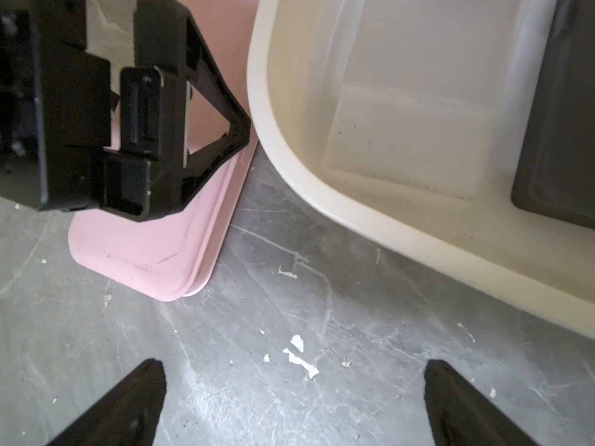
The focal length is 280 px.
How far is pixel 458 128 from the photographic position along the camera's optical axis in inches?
6.65

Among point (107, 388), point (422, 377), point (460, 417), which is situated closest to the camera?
point (460, 417)

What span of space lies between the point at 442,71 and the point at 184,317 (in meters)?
0.219

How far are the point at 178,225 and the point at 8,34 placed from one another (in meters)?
0.109

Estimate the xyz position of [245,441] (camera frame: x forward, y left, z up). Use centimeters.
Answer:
(17.5, 3.3, -12.6)

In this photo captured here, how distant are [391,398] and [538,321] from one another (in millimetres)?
92

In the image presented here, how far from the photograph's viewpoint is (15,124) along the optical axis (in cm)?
8.6

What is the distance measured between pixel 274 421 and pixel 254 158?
15.8cm

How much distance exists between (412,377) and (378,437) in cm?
3.7

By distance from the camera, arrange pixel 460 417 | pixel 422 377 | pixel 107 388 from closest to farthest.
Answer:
1. pixel 460 417
2. pixel 422 377
3. pixel 107 388

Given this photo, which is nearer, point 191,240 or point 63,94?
point 63,94

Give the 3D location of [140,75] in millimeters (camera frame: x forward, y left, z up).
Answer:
(92, 54, 47)

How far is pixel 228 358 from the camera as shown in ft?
0.595

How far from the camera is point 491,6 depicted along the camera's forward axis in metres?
0.171

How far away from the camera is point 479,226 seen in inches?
6.61

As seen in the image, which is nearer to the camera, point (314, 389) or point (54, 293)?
point (314, 389)

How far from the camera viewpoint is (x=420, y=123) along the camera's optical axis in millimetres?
171

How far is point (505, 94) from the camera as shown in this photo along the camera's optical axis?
0.170 meters

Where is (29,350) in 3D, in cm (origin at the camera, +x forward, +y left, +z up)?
(19.8, 19.7, -8.7)

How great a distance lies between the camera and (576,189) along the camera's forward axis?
0.143m

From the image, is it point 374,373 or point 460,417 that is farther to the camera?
point 374,373

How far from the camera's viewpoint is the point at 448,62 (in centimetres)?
17.1

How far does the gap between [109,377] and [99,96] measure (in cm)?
18.0
